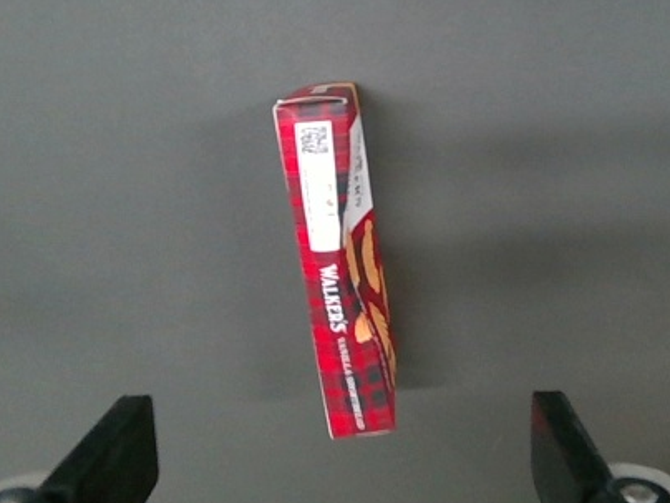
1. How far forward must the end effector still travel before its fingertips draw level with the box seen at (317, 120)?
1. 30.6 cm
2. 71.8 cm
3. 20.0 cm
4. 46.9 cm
3
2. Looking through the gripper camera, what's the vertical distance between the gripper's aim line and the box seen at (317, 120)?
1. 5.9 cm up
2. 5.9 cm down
1
